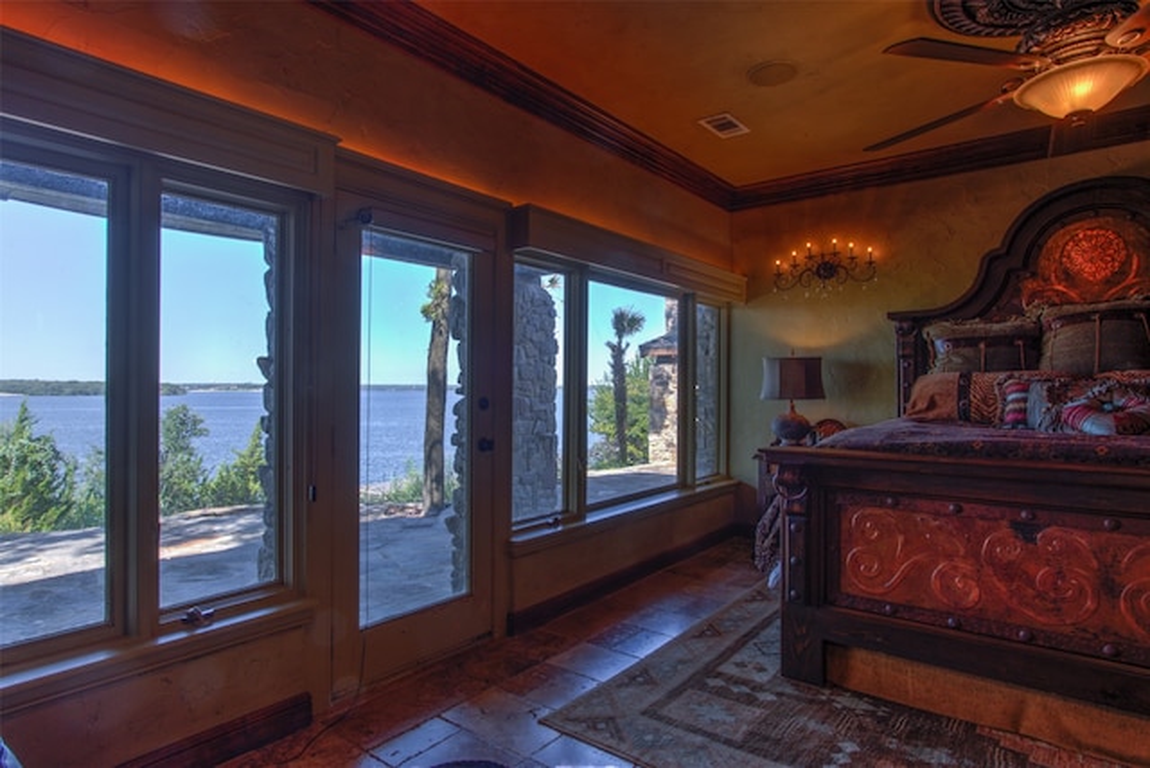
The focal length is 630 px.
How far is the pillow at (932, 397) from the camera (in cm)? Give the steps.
Edge pixels: (907, 400), (964, 400)
Physical size ≈ 32.9 cm
Size in the image = 964 − 907 = 57 px
Distance = focal length × physical size / size in the image = 630 × 32.9 / 57 = 363.6 cm
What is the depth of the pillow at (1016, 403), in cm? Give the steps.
Edge pixels: (1017, 378), (1012, 428)
Physical size ≈ 25.7 cm
Size in the image = √((1017 − 1012)² + (428 − 378)²) = 50 px
Distance = focal length × physical size / size in the image = 630 × 25.7 / 50 = 323.8 cm
